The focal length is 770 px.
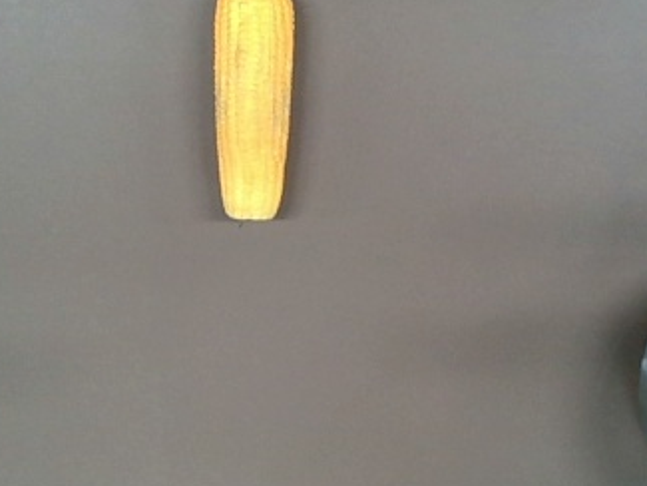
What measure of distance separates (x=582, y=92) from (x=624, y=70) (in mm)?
33

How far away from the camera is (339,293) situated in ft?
1.878

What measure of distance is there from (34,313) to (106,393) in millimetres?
80

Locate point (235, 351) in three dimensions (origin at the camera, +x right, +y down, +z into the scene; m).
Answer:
(-0.066, 0.082, 0.581)

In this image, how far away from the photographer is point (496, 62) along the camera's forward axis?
0.536 m

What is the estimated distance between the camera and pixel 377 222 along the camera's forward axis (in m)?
0.561

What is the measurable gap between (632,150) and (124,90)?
1.191 ft

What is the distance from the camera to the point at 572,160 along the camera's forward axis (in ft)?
1.817

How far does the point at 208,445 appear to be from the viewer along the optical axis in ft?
1.963

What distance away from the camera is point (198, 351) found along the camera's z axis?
58.0 centimetres

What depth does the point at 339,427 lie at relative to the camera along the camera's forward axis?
0.598m

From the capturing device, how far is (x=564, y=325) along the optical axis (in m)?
0.584

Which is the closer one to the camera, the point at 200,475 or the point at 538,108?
the point at 538,108

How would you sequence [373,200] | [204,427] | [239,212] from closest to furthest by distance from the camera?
[239,212] < [373,200] < [204,427]

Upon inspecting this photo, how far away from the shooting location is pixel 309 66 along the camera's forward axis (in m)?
0.534

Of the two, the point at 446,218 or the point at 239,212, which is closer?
the point at 239,212

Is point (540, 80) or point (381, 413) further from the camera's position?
point (381, 413)

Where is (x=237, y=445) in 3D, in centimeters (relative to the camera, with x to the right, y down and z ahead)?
(-6.7, 15.7, 59.9)

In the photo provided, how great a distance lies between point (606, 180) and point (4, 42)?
433mm

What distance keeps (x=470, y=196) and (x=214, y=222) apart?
7.34 inches

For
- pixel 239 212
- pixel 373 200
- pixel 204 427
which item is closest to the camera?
pixel 239 212

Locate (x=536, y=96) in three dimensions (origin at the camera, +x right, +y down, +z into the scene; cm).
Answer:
(15.0, -10.3, 54.3)

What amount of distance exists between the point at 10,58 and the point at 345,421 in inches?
14.09
